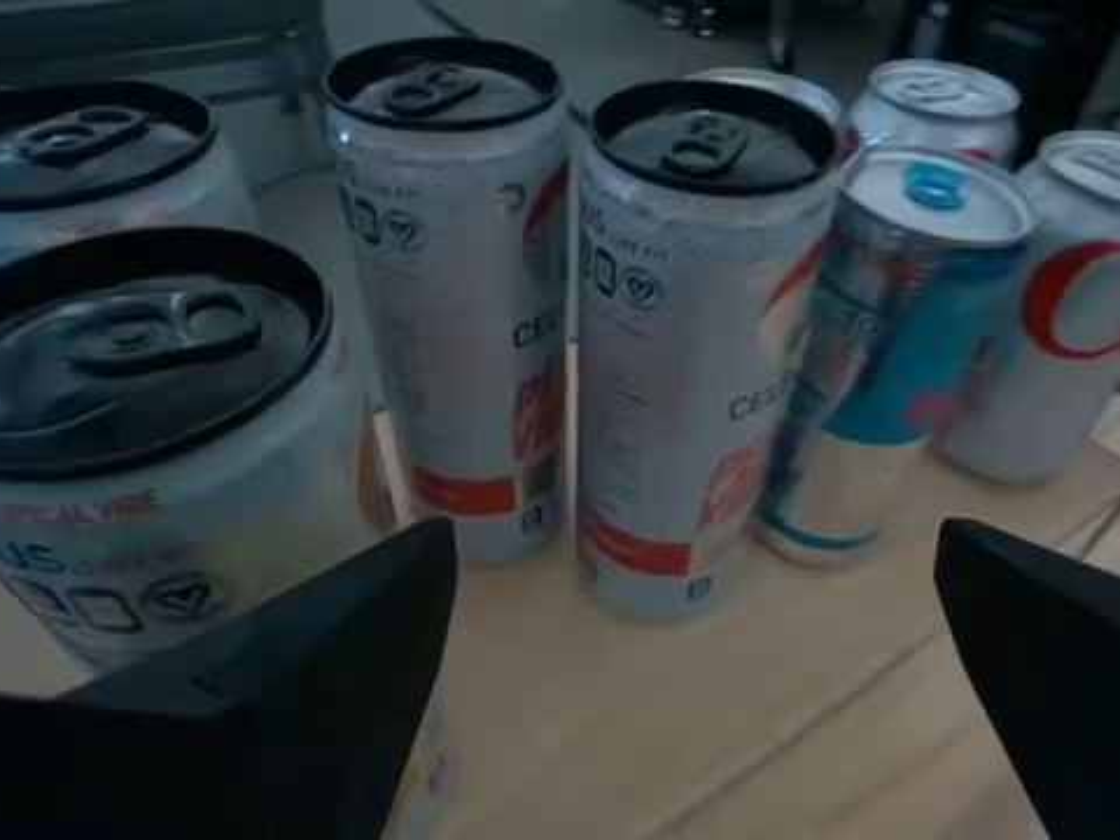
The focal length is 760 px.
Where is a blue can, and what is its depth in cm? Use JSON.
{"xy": [892, 351], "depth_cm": 20.2}
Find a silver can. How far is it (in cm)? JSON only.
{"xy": [122, 444], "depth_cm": 9.2}
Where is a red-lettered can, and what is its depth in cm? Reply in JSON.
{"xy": [1067, 295], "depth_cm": 24.1}
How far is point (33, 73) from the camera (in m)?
1.96
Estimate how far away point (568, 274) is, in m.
0.20
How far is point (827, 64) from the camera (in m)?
3.44
